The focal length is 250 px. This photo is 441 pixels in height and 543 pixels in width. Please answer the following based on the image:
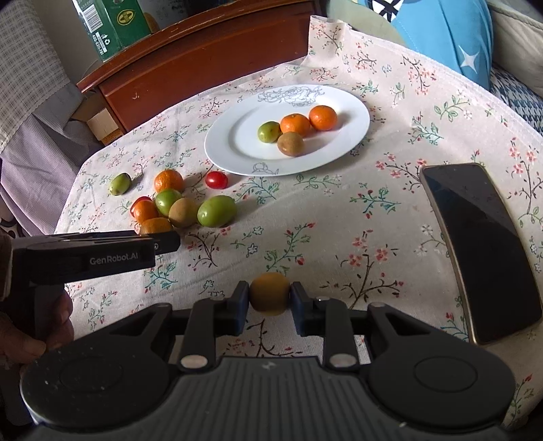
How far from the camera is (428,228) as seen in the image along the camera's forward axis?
0.171m

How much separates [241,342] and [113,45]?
0.487 m

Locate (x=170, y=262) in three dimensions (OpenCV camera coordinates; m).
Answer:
(-0.091, 0.032, 0.222)

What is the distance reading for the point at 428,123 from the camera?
22.2 cm

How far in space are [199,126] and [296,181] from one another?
21.5 centimetres

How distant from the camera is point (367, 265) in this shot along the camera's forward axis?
17.0cm

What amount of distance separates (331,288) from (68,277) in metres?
0.166

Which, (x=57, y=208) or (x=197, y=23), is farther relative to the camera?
(x=57, y=208)

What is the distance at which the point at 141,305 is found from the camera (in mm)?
199

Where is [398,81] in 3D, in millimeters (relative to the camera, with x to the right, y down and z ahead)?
(160, -179, 242)

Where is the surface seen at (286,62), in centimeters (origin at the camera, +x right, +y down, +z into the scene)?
(3.5, -30.7, 39.9)

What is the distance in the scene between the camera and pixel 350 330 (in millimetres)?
72

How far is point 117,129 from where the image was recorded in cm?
54.7

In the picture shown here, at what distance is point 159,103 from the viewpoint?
16.40 inches

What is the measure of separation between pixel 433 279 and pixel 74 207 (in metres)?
0.503

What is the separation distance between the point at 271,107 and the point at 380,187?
207mm

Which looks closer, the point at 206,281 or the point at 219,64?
the point at 206,281

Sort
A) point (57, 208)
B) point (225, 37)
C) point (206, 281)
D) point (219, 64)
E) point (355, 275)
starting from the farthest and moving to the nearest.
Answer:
1. point (57, 208)
2. point (219, 64)
3. point (225, 37)
4. point (206, 281)
5. point (355, 275)

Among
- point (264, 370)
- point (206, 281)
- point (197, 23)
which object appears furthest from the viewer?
point (197, 23)

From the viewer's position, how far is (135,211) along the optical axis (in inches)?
9.65

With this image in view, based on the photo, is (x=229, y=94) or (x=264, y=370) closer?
(x=264, y=370)

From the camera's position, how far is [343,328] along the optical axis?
7.4cm

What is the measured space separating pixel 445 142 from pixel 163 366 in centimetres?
29.8
